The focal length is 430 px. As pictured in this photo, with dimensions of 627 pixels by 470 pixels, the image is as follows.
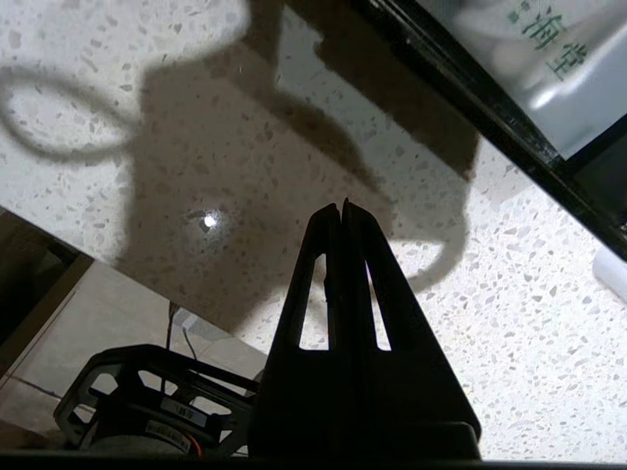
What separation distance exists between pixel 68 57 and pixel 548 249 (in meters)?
0.195

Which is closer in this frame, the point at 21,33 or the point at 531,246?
the point at 21,33

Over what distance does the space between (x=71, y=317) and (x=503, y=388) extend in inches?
57.82

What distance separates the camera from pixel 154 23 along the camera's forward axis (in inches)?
5.18

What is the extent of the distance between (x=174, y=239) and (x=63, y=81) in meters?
0.068

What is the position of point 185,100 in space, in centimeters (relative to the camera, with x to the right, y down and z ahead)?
(-4.4, -4.6, 14.4)

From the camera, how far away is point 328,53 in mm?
137

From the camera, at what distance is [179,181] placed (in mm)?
160

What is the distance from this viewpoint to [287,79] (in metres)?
0.141

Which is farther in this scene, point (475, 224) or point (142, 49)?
point (475, 224)

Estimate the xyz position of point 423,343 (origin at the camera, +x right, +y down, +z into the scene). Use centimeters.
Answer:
(2.2, 2.2, 8.4)

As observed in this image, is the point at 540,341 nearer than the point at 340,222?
No

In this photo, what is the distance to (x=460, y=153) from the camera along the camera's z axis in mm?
156

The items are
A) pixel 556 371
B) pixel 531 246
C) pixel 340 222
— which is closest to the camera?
pixel 340 222

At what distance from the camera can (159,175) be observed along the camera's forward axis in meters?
0.159

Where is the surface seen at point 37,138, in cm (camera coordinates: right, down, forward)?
(-10.0, -3.5, 15.1)

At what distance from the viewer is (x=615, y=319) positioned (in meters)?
0.202

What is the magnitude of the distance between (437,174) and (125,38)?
11.6cm

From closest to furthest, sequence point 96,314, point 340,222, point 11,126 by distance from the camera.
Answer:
1. point 340,222
2. point 11,126
3. point 96,314

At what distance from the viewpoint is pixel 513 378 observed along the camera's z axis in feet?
0.733

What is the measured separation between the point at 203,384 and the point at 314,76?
28.2cm

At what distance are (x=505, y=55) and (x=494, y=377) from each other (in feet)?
0.542

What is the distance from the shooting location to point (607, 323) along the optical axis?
0.204m
